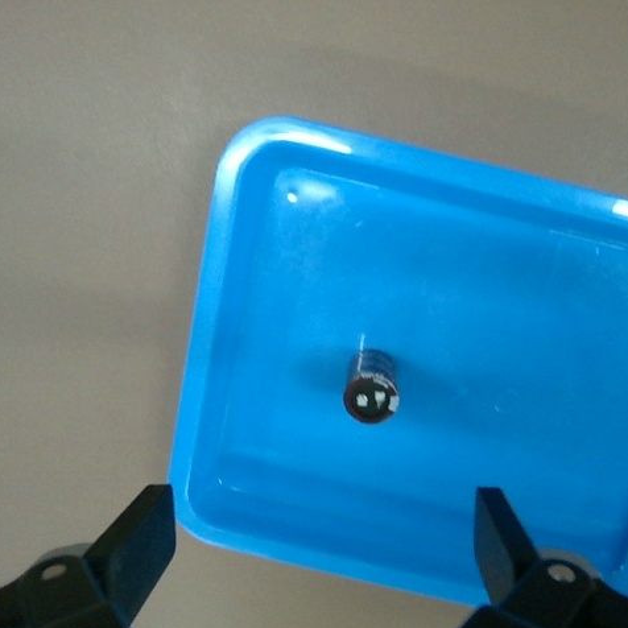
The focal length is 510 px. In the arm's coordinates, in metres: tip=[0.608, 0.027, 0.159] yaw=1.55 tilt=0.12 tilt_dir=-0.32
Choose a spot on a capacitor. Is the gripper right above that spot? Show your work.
Capacitor: at (374, 391)
Where the gripper would land: (345, 393)
Offset right in the image ≈ 0.016 m
Offset up in the image ≈ 0.001 m
Image right, in the arm's axes = (cos(yaw), sin(yaw)) = (cos(1.55), sin(1.55)) = (0.021, 1.000)
Image up, in the arm's axes = (-sin(yaw), cos(yaw)) = (-1.000, 0.021)
Move = offset right × image right + offset up × image up = 0.016 × (0.021, 1.000) + 0.001 × (-1.000, 0.021) = (-0.001, 0.016) m
New position = tip + move = (0.608, 0.027) + (-0.001, 0.016) = (0.607, 0.043) m
Length of the move = √((-0.001)² + 0.016²) = 0.016 m
Lined up (within 0.02 m)? 0.016 < 0.02, so yes
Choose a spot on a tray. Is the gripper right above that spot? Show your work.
Tray: at (235, 172)
Where the gripper would land: (345, 393)
Offset right in the image ≈ -0.055 m
Offset up in the image ≈ 0.118 m
Image right, in the arm's axes = (cos(yaw), sin(yaw)) = (cos(1.55), sin(1.55)) = (0.021, 1.000)
Image up, in the arm's axes = (-sin(yaw), cos(yaw)) = (-1.000, 0.021)
Move = offset right × image right + offset up × image up = -0.055 × (0.021, 1.000) + 0.118 × (-1.000, 0.021) = (-0.119, -0.053) m
New position = tip + move = (0.608, 0.027) + (-0.119, -0.053) = (0.489, -0.026) m
Length of the move = √((-0.119)² + (-0.053)²) = 0.130 m
Lined up (within 0.02 m)? 0.130 ≥ 0.02, so no
